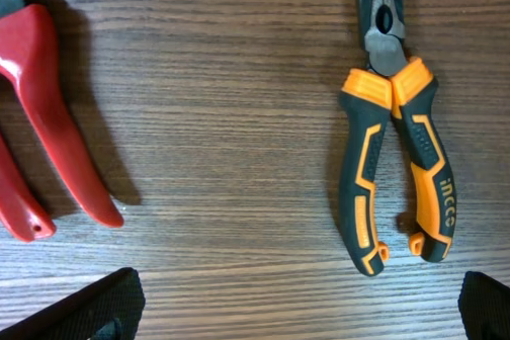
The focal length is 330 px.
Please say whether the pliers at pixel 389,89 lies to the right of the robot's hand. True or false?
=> true
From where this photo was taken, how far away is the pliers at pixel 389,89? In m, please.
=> It's roughly 0.135 metres from the lens.
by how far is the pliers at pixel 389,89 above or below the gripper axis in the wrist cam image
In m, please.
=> Move 0.044 metres up.
